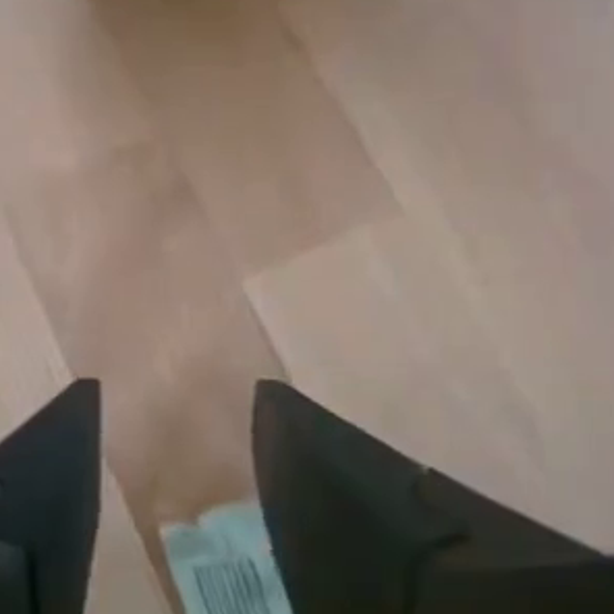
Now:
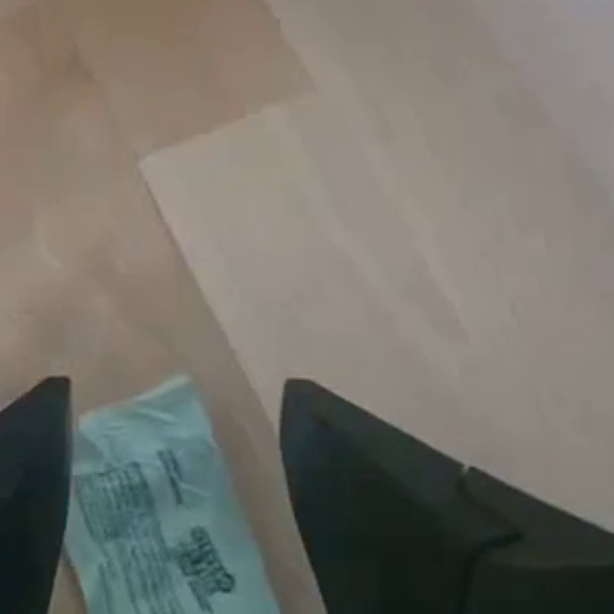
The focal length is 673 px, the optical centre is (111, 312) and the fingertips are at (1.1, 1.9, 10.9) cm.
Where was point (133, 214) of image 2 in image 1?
[238, 329]
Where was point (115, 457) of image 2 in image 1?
[230, 553]
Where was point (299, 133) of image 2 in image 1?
[384, 249]
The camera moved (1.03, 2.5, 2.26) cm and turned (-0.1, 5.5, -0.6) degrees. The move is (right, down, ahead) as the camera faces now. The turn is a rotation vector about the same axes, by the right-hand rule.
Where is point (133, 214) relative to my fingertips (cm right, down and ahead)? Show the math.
Same point in image 1: (238, 329)
Lens distortion: small
With the camera's turn undone = (238, 329) rotated by (0.1, -5.5, 0.6) degrees = (172, 329)
Disparity in y = 329 - 214 = 115 px
Pixels from centre = 329 - 312 = 17 px
Depth = (focal length × move down - pixels from centre × move ahead) / disparity = (673 × 2.5 - 17 × 2.26) / 115 = (1682.5 - 38.42) / 115 = 1644.08 / 115 = 14.3 cm
Right of the camera = (x - centre x) × depth / focal length = (133 - 111) × 14.3 / 673 = 0.5 cm
Down from the camera = (y - centre y) × depth / focal length = (214 - 312) × 14.3 / 673 = -2.1 cm
Offset = (right, down, depth) - fingertips = (0.5, -2.1, 14.3) - (1.1, 1.9, 10.9) = (-0.6, -4.0, 3.4) cm
Between the fingers? no
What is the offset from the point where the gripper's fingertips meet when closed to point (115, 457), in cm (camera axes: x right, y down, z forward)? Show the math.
Same point in image 1: (230, 553)
Lens distortion: small
With the camera's turn undone = (230, 553) rotated by (0.1, -5.5, 0.6) degrees = (162, 550)
Disparity in y = 550 - 457 = 93 px
Pixels from centre = 550 - 312 = 238 px
Depth = (focal length × move down - pixels from centre × move ahead) / disparity = (673 × 2.5 - 238 × 2.26) / 93 = (1682.5 - 537.88) / 93 = 1144.62 / 93 = 12.3 cm
Right of the camera = (x - centre x) × depth / focal length = (115 - 111) × 12.3 / 673 = 0.1 cm
Down from the camera = (y - centre y) × depth / focal length = (457 - 312) × 12.3 / 673 = 2.7 cm
Offset = (right, down, depth) - fingertips = (0.1, 2.7, 12.3) - (1.1, 1.9, 10.9) = (-1.0, 0.8, 1.4) cm
Between the fingers? maybe
